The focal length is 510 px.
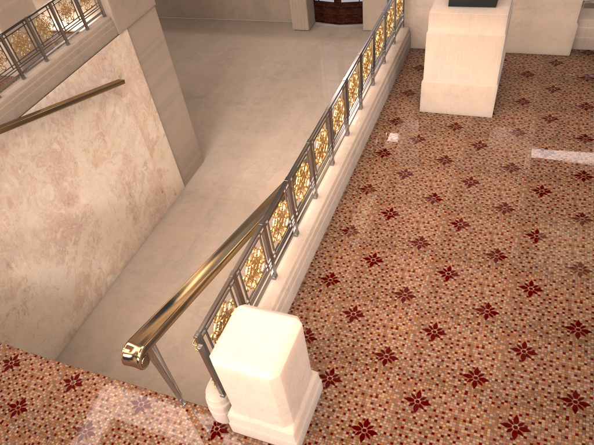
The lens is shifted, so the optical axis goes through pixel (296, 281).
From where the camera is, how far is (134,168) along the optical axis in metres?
8.28

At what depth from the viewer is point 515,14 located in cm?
543

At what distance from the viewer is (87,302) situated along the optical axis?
7.85 meters

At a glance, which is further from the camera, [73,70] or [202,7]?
[202,7]

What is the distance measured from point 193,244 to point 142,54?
10.1ft

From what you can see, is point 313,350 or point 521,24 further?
point 521,24

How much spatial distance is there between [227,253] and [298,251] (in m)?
0.58

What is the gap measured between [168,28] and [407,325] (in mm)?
14272

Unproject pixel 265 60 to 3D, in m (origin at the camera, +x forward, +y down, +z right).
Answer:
(12.72, -5.50, -0.77)

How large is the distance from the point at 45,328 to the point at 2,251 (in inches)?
53.8

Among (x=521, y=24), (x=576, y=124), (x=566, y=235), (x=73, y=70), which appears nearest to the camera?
(x=566, y=235)

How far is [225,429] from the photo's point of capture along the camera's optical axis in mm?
3182

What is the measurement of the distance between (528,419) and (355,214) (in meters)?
2.09

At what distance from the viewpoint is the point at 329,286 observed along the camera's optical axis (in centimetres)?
383

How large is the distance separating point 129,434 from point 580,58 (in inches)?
226

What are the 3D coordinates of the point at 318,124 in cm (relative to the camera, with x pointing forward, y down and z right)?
(385, -118, 16)

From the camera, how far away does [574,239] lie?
12.6 ft

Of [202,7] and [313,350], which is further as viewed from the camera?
[202,7]

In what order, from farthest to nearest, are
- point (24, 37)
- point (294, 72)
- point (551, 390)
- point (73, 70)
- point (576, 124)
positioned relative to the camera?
1. point (294, 72)
2. point (73, 70)
3. point (24, 37)
4. point (576, 124)
5. point (551, 390)

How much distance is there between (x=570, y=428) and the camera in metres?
2.93

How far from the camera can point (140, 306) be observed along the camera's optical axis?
793 cm

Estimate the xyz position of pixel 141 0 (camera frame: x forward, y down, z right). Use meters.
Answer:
(7.67, -4.21, -2.34)

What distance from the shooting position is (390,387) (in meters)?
3.23
